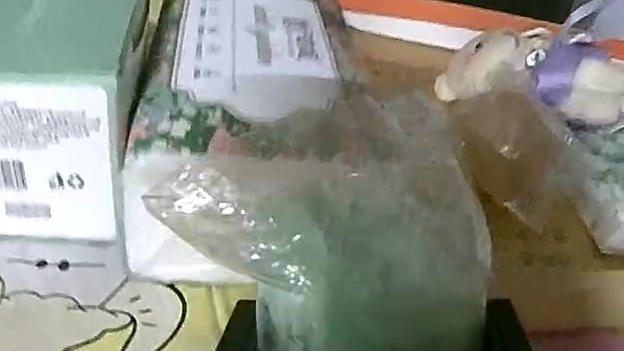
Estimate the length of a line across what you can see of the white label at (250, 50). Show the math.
Actual span ≈ 6.1 cm
Opposite edges: (178, 36), (339, 68)
Span in pixels = √((339 − 178)² + (68 − 36)²) = 164 px
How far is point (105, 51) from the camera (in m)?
0.175
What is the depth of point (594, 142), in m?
0.286
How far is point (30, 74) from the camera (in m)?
0.159
